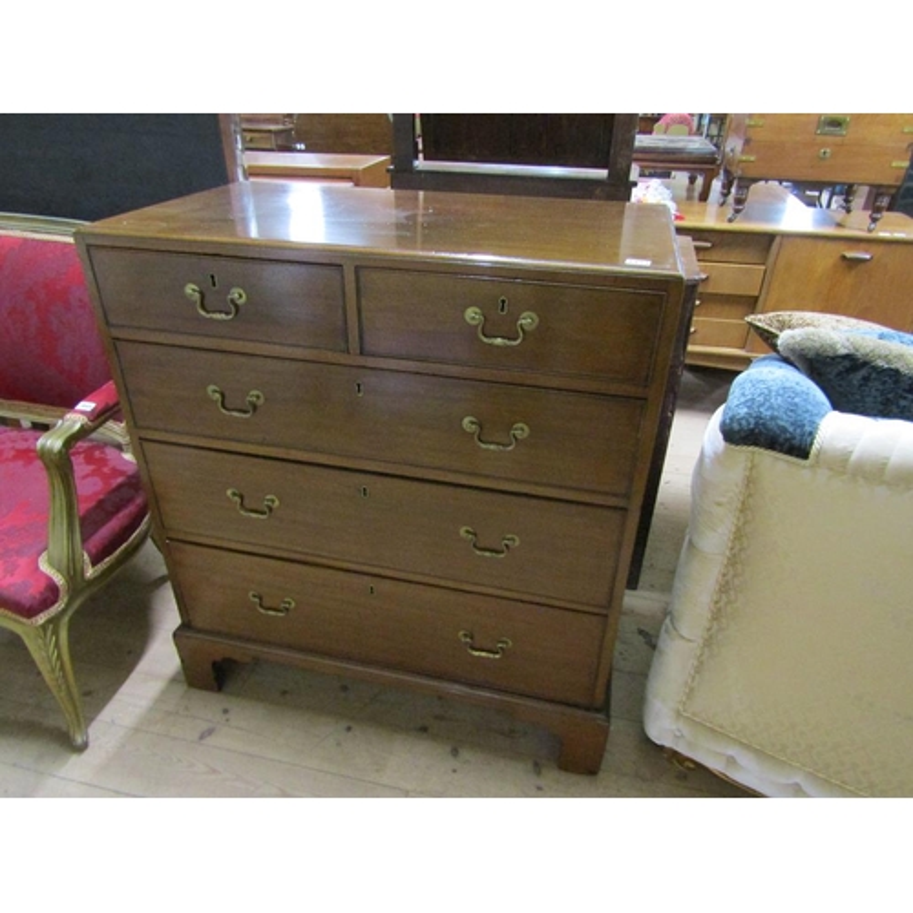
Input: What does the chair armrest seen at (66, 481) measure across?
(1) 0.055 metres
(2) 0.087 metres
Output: (1) 0.055 metres
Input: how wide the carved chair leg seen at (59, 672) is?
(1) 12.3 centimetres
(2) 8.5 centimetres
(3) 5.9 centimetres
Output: (3) 5.9 centimetres
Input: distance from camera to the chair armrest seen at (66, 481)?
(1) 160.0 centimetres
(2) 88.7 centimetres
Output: (1) 160.0 centimetres
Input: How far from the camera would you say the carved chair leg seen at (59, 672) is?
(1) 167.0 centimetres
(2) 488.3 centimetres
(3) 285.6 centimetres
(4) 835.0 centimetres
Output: (1) 167.0 centimetres
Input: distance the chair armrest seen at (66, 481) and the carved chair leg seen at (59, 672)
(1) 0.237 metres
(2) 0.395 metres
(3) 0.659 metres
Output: (2) 0.395 metres
